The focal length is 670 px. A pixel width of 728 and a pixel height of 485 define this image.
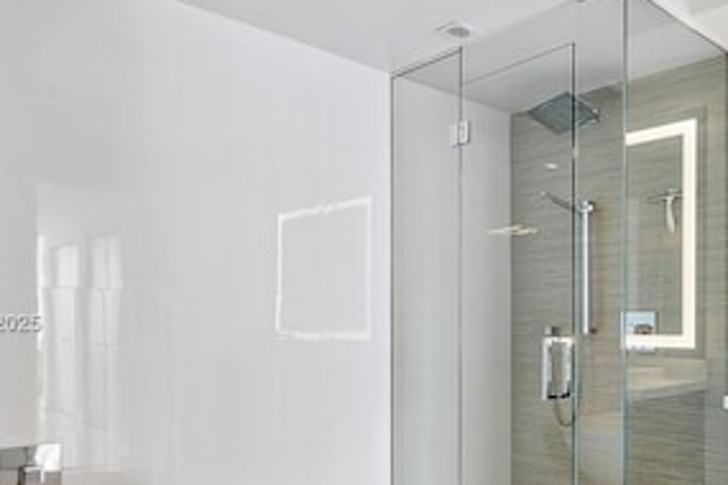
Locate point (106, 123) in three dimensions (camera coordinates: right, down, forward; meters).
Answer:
(-0.89, -0.41, 2.88)

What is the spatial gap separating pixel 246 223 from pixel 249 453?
0.99m

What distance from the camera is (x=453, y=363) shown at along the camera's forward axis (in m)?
3.30

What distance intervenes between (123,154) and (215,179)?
0.34 m

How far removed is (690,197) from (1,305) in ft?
8.54

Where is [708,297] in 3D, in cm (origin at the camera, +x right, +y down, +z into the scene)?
(151, 23, 268)

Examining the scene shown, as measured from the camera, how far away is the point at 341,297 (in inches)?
133

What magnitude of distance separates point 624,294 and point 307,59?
1.83 m

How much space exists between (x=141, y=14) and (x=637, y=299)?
2209 mm

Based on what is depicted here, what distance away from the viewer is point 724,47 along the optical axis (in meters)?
2.86

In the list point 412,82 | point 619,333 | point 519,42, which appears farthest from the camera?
point 412,82

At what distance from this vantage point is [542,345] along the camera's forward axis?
9.78 ft

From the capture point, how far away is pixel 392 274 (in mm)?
3549

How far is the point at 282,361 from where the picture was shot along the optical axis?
10.4 ft

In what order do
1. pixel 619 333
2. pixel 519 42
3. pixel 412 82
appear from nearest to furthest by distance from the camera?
1. pixel 619 333
2. pixel 519 42
3. pixel 412 82

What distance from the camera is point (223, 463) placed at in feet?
9.70

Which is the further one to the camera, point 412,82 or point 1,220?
point 412,82

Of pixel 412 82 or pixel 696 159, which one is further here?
pixel 412 82

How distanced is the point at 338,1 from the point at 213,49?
59cm

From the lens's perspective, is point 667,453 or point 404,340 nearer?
point 667,453

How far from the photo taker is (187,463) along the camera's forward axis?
2.88m

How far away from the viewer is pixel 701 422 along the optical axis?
8.49 ft

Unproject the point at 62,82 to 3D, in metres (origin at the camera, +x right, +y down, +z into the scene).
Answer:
(-1.00, -0.53, 2.81)
